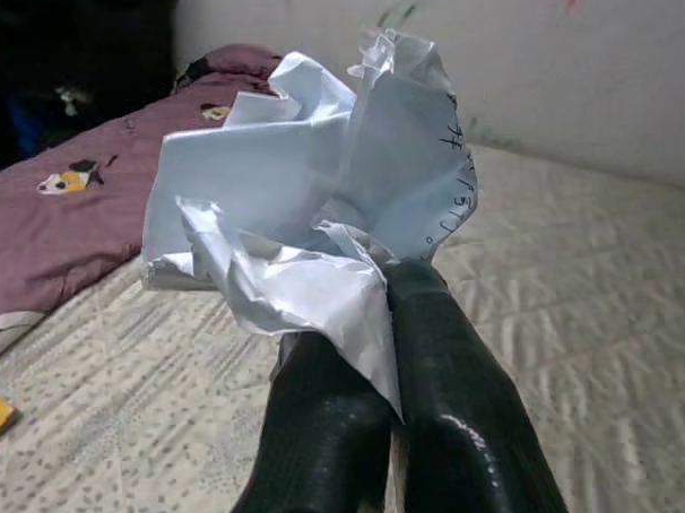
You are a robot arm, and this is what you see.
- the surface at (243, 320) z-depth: 64mm
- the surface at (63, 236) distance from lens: 719mm
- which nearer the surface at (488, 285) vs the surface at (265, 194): The surface at (265, 194)
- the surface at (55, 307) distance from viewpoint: 622mm
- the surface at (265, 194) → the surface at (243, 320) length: 37mm
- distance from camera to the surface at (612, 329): 702mm
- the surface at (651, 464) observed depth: 520mm
